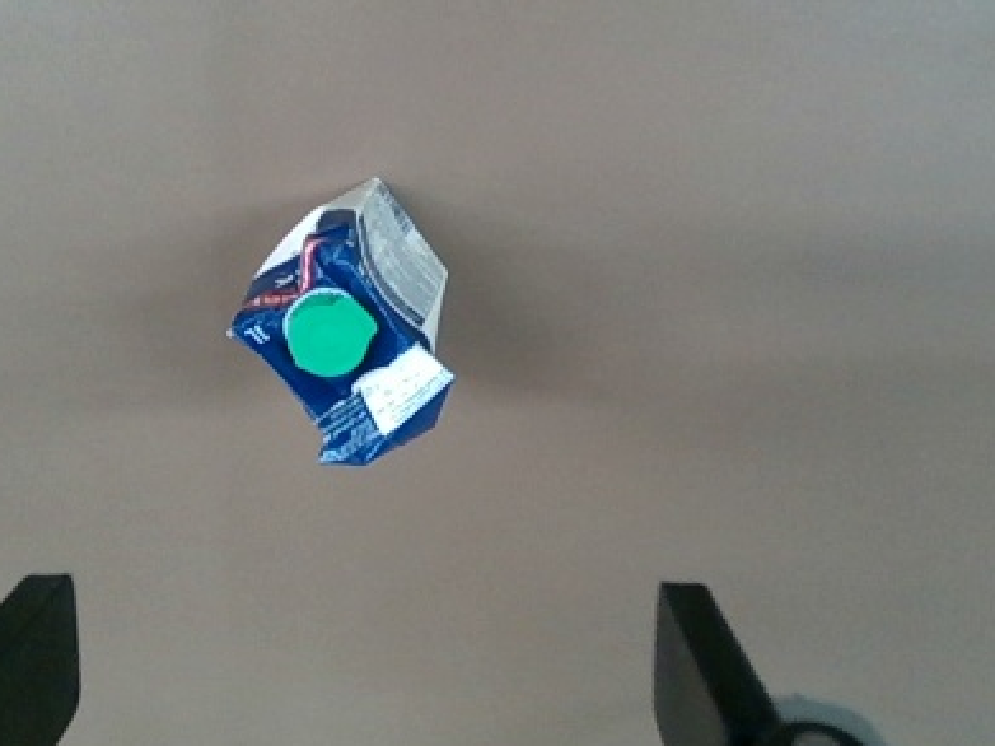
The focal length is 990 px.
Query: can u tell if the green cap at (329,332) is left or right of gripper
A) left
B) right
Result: A
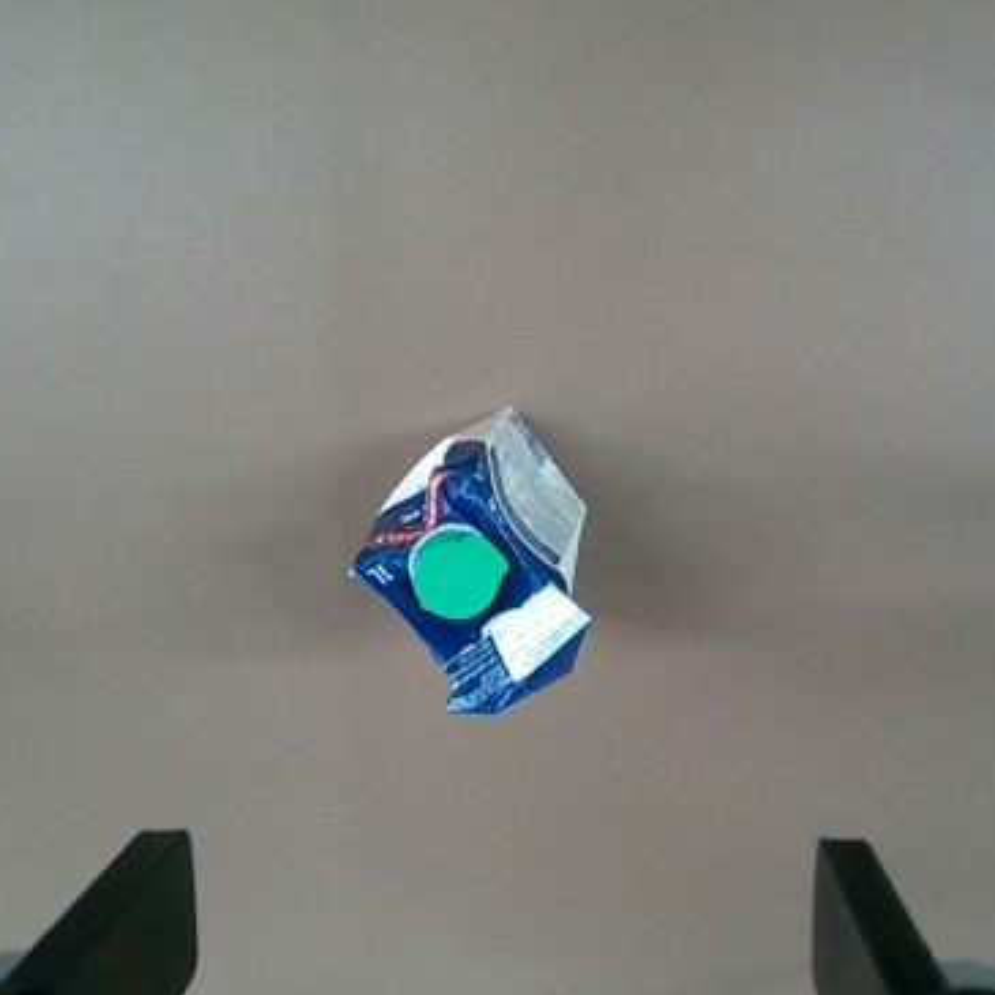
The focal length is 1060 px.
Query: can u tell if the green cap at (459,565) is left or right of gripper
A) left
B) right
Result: A
